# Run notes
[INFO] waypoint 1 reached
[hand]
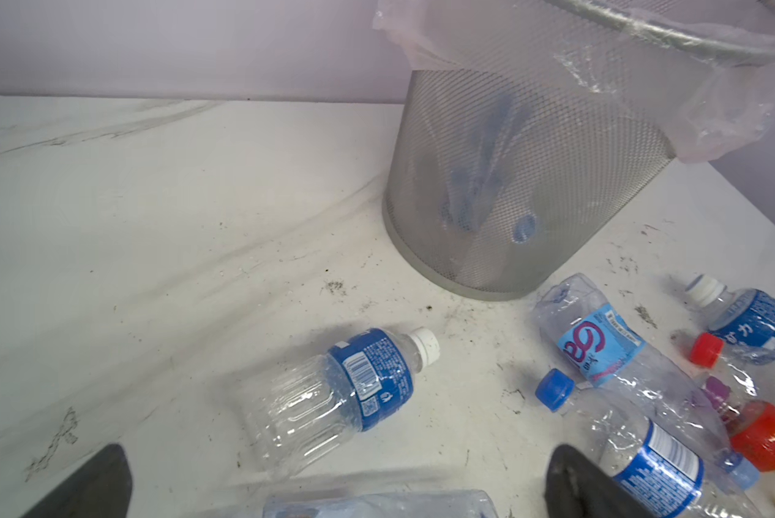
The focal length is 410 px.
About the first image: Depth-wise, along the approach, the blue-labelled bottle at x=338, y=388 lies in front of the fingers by 17.1 centimeters.
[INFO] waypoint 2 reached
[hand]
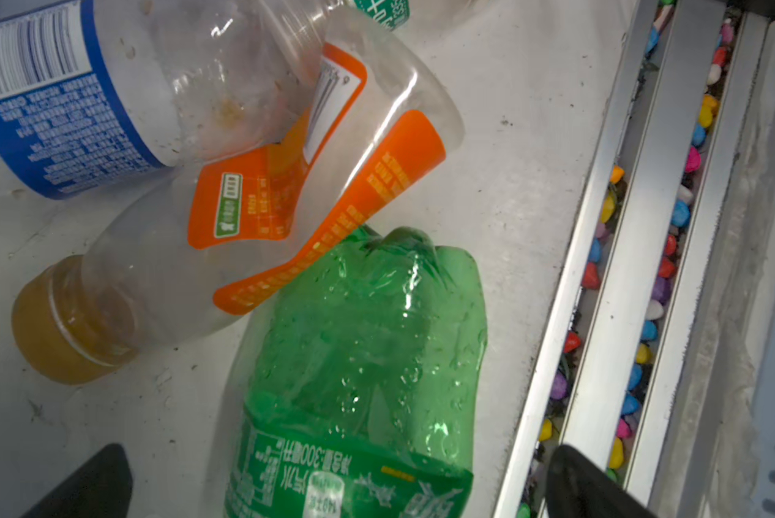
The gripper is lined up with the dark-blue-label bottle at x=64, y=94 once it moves 8.3 centimeters to the left and 6.7 centimeters up.
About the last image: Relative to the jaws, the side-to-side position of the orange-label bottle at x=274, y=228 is 1.8 centimeters to the left.
